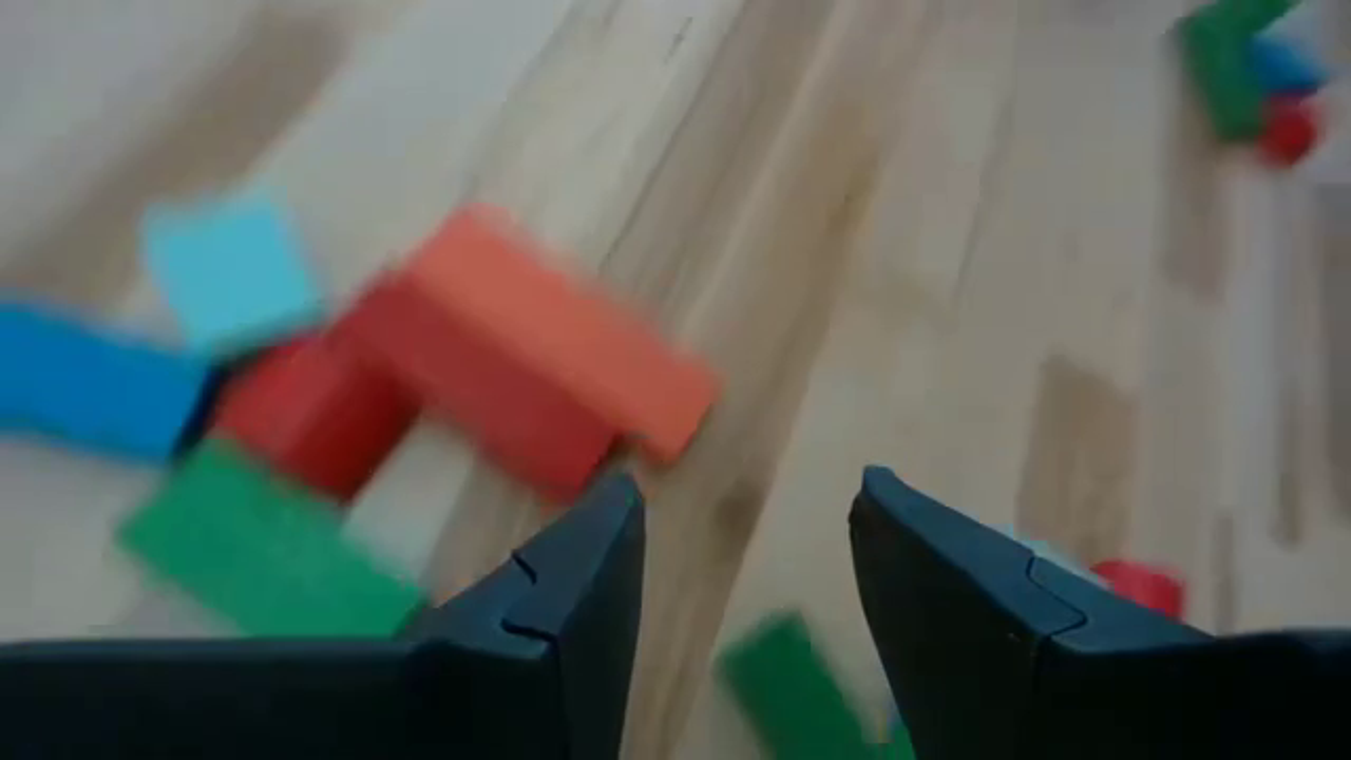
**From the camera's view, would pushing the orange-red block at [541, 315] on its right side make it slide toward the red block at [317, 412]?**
yes

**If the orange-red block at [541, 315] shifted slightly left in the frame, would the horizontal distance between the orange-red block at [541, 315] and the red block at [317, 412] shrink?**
yes

